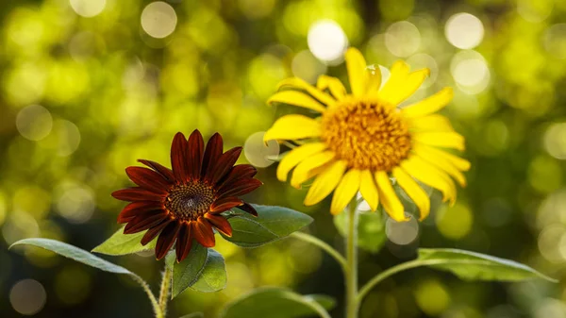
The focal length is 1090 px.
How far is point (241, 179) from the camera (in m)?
0.493
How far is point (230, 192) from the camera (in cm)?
49.3
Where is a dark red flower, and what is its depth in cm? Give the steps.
Pixel: (186, 194)
Opposite edges: (124, 232), (248, 164)
Size in the image = sqrt((248 - 124)**2 + (232 - 164)**2) = 141 px
Physical size ~ 6.4 cm
Depth = focal length * physical size / size in the image = 1090 * 6.4 / 141 = 49.5 cm
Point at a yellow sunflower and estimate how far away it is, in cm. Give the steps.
Pixel: (368, 139)
Opposite edges: (277, 120), (468, 161)
Size in the image = sqrt((468 - 277)**2 + (161 - 120)**2) = 195 px
Physical size ~ 10.1 cm
Depth = focal length * physical size / size in the image = 1090 * 10.1 / 195 = 56.5 cm
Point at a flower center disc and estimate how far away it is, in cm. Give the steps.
Pixel: (366, 135)
Opposite edges: (322, 121), (409, 148)
Size in the image = sqrt((409 - 322)**2 + (148 - 121)**2) = 91 px
Physical size ~ 4.8 cm
Depth = focal length * physical size / size in the image = 1090 * 4.8 / 91 = 57.5 cm
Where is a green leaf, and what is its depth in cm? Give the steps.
Pixel: (79, 257)
Opposite edges: (20, 240), (146, 283)
Size in the image = sqrt((146 - 20)**2 + (283 - 240)**2) = 133 px
Physical size ~ 6.3 cm
Depth = focal length * physical size / size in the image = 1090 * 6.3 / 133 = 51.6 cm
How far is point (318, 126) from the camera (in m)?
0.569
